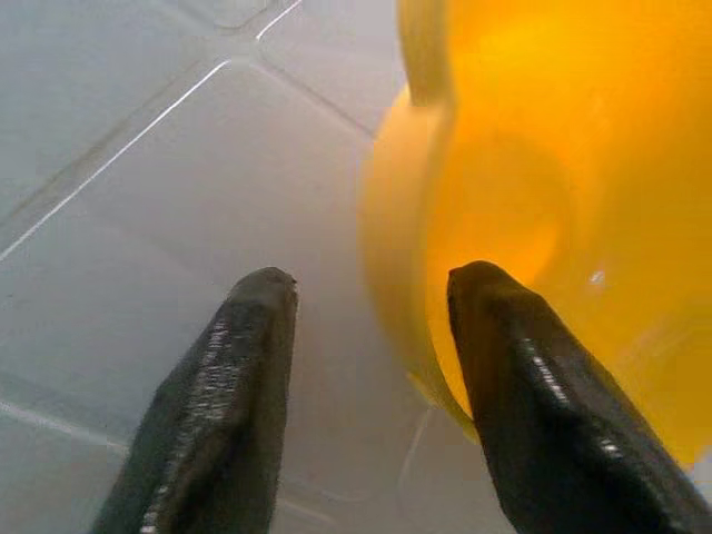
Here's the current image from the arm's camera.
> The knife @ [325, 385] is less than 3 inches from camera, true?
I don't see the knife anywhere in the frame.
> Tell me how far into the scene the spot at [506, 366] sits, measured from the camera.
2.7 inches
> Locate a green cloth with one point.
I can't answer that: there isn't a green cloth in the photo.
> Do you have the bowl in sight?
yes
